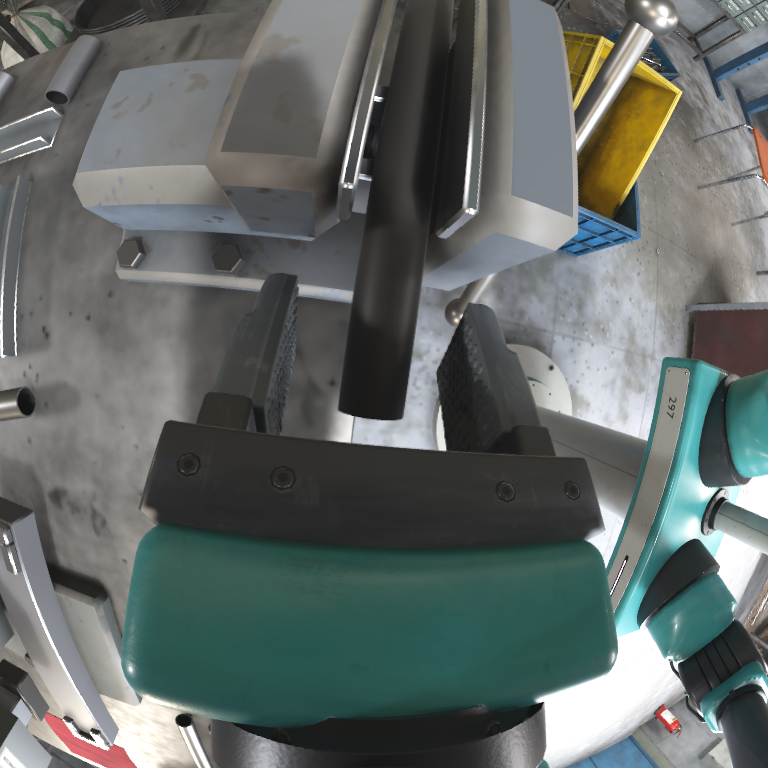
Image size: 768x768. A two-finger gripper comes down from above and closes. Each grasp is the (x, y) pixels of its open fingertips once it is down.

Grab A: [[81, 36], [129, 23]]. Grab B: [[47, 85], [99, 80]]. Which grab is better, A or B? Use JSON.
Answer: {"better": "B", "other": "misses"}

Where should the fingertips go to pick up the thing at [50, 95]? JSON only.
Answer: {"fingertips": [[34, 105], [112, 58]]}

